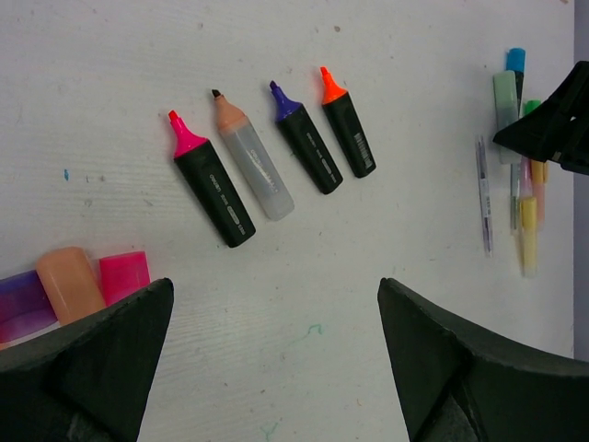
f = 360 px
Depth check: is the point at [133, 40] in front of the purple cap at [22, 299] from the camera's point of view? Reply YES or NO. NO
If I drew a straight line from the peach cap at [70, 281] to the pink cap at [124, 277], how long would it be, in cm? Around 2.8 cm
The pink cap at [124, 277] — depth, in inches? Around 8.3 in
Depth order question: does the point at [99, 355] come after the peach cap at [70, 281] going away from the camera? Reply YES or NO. NO
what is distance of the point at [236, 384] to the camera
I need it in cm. Around 26.6 cm
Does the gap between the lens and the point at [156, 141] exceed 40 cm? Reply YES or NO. NO
